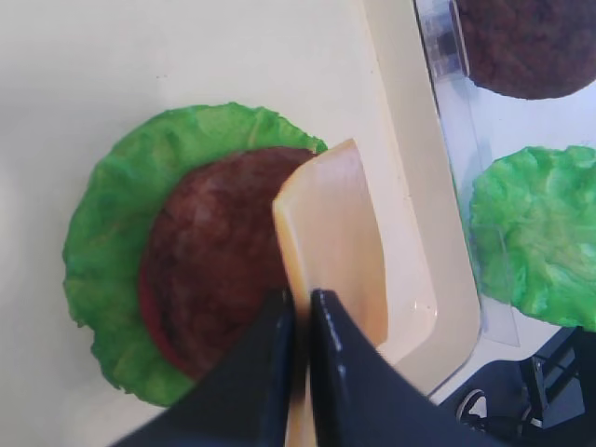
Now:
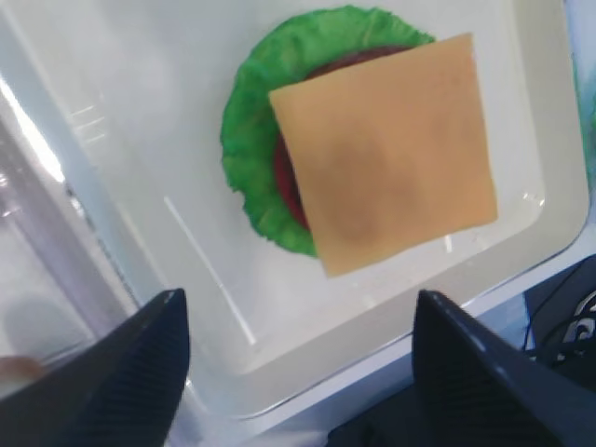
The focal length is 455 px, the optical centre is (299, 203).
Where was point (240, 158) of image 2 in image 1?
[91, 281]
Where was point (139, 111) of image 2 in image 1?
out of view
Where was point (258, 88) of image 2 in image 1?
[120, 190]
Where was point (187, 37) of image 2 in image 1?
[25, 127]
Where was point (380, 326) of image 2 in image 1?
out of view
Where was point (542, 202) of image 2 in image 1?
[436, 312]
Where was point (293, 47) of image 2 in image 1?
[167, 144]
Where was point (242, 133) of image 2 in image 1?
[95, 247]
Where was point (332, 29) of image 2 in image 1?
[214, 126]
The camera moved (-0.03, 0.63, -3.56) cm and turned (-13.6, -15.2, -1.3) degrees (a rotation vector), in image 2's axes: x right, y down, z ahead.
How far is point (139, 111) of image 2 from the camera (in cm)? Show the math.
In image 1: out of view, so can't triangulate
Estimated depth ~ 20.3 cm
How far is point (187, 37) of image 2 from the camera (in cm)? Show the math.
In image 1: (25, 127)
Lens distortion: small
With the camera's turn undone = (25, 127) rotated by (13.6, 15.2, 1.3) degrees = (161, 20)
Parallax in x = 161 - 187 = -26 px
Pixels from centre = 161 - 299 = -138 px
Depth = (focal length * move right - pixels from centre * move ahead) / parallax = (455 * (-0.03) - (-138) * (-3.56)) / (-26) = (-13.65 - 491.28) / (-26) = -504.93 / (-26) = 19.4 cm
